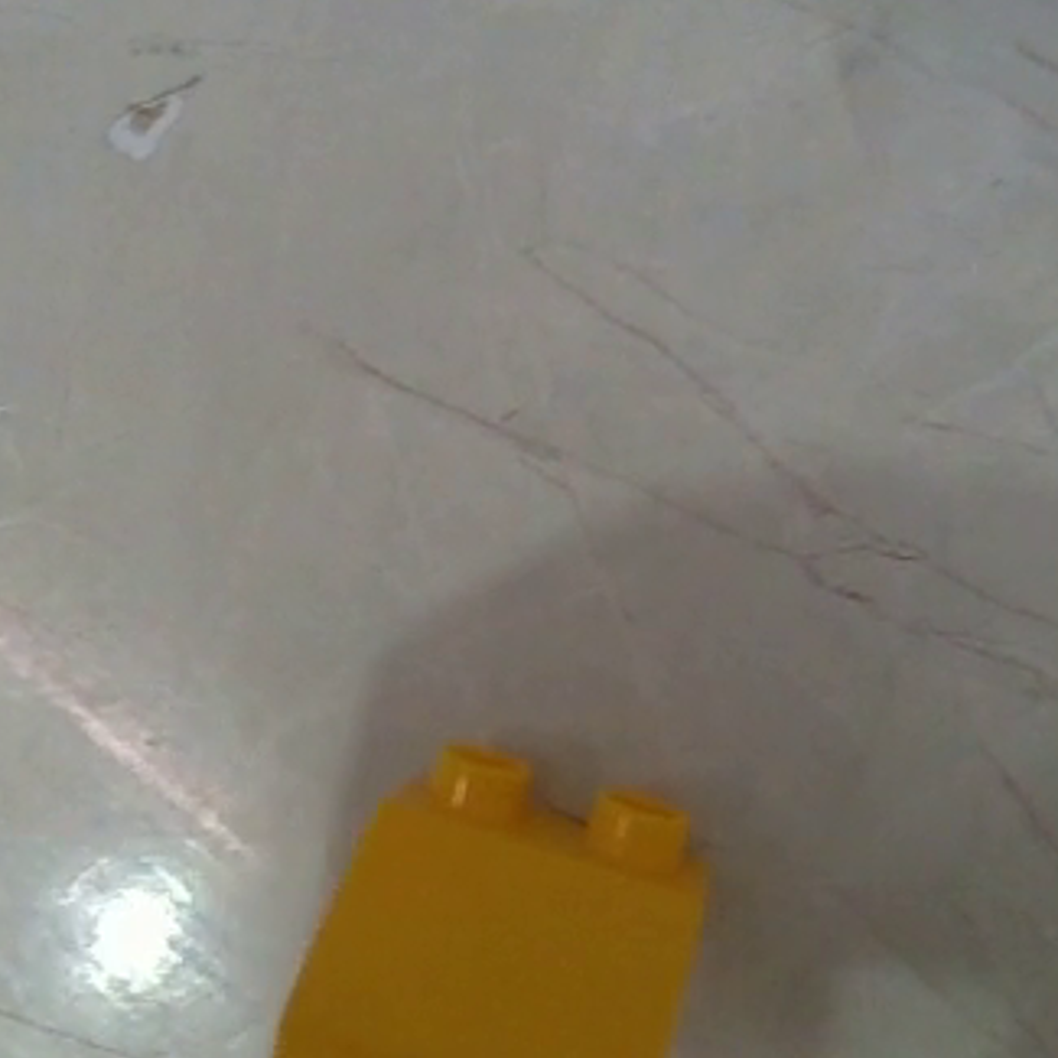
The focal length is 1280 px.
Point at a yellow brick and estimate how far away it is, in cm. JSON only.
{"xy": [489, 1020], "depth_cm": 10.7}
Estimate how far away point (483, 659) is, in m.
0.133
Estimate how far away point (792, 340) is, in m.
0.124
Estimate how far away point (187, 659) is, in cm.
14.0
